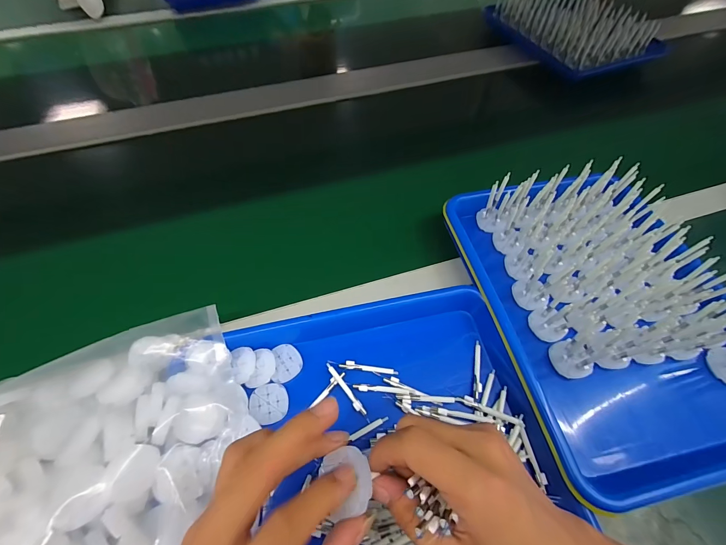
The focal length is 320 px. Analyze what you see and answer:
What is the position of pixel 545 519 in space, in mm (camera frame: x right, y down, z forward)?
(97, 130, 169)

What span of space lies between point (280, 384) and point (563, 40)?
0.810 m

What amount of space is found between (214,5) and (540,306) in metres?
1.084

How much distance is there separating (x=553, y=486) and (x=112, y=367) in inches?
15.72

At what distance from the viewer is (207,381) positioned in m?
0.289

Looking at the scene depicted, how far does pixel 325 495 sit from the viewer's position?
159 mm

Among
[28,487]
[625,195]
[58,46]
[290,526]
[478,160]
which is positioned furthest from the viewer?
[58,46]

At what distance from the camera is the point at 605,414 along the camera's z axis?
289 millimetres

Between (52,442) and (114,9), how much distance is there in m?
1.222

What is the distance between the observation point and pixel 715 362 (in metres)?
0.315

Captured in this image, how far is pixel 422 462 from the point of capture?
16.9 cm

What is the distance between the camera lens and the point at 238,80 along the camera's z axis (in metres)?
1.021

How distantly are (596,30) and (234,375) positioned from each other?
33.89 inches

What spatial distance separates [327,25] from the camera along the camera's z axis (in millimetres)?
1028

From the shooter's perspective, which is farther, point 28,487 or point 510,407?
point 510,407

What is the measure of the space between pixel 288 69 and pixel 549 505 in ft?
4.096

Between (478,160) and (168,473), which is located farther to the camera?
(478,160)

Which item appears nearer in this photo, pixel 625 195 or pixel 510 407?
pixel 510 407

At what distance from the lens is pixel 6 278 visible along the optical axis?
1083 mm

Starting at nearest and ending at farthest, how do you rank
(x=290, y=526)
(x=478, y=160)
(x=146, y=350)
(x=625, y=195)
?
(x=290, y=526) < (x=146, y=350) < (x=625, y=195) < (x=478, y=160)

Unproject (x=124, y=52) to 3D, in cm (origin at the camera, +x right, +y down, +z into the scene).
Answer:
(-64.3, -59.2, 85.9)

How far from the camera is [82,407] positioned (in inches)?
10.53

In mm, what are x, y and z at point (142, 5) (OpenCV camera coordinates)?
(-653, -790, 943)
